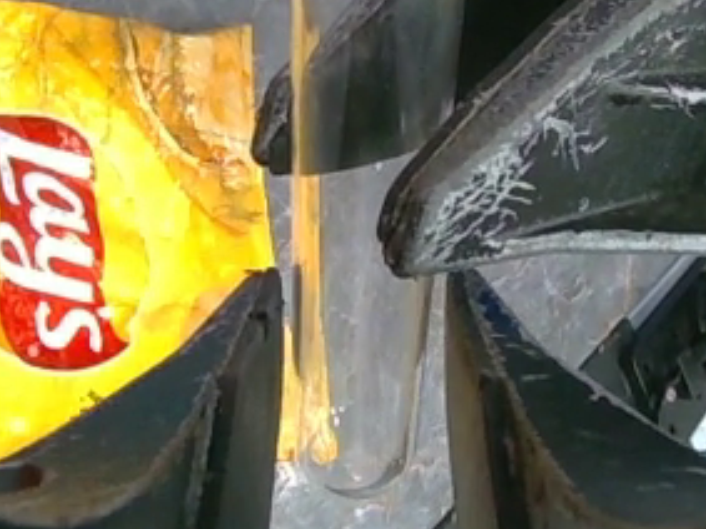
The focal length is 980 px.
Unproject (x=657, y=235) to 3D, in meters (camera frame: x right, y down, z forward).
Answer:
(0.045, -0.004, 0.143)

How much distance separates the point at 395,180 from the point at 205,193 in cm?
26.1

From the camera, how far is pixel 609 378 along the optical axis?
1.808ft

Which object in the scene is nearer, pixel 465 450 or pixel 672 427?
pixel 465 450

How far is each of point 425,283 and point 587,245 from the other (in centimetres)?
2.3

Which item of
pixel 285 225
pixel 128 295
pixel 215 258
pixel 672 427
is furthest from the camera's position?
pixel 672 427

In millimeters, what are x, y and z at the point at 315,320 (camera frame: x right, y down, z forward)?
(-5, 8, 142)

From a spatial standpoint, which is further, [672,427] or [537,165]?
[672,427]

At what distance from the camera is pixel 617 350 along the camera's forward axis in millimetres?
562

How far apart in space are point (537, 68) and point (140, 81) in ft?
0.83

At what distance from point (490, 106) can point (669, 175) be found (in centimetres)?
4.7

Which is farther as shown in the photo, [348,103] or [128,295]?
[128,295]

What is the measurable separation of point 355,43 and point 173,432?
5.2 cm

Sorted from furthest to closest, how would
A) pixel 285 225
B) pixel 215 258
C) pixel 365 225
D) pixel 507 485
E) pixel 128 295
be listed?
pixel 285 225
pixel 215 258
pixel 128 295
pixel 365 225
pixel 507 485

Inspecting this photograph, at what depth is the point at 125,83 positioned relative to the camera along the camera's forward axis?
0.34 metres

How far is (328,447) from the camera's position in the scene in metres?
0.16

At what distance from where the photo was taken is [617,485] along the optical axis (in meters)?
0.07

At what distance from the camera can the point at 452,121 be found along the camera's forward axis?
11.9cm

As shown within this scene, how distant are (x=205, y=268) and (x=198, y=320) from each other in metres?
0.02

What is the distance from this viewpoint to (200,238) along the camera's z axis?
0.37 metres

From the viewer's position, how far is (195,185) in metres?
0.37

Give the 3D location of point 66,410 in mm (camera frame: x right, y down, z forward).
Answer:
(-89, 45, 311)

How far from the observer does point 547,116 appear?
11.7 centimetres
